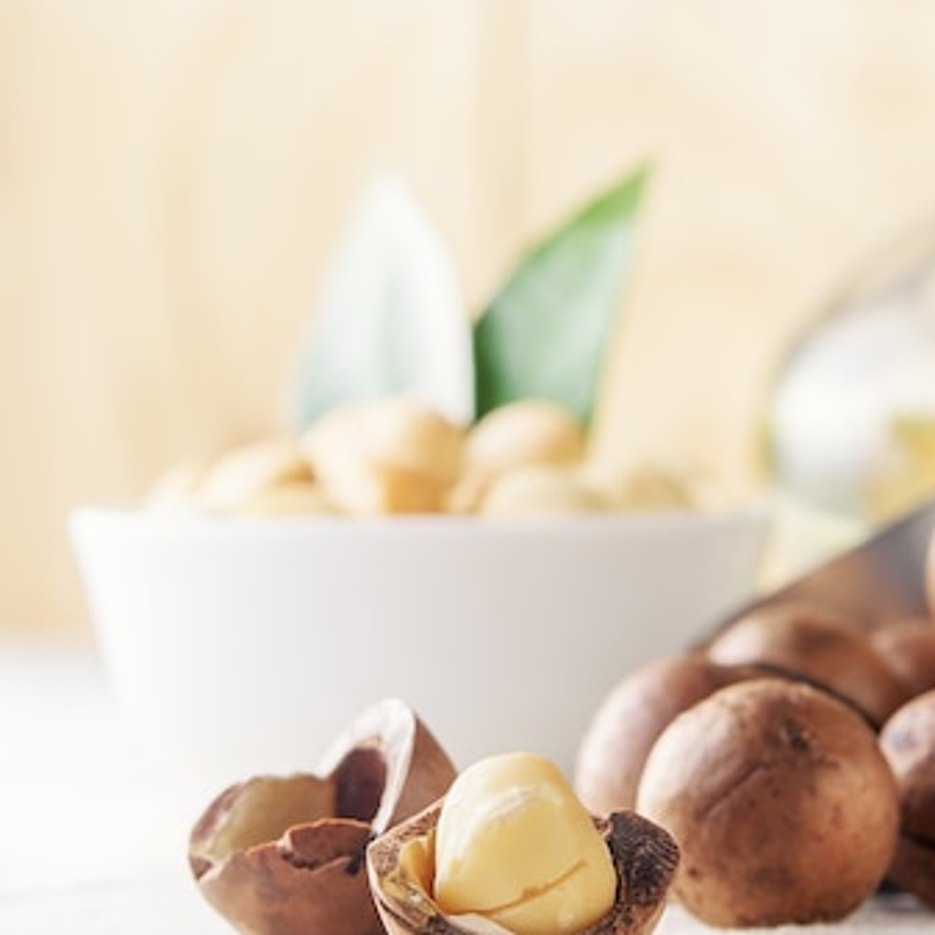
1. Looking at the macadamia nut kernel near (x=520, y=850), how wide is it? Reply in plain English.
0.6 inches or so.
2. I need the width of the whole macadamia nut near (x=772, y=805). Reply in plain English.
About 1.0 inches across.
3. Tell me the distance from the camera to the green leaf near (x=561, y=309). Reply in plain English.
Maybe 21.0 inches.
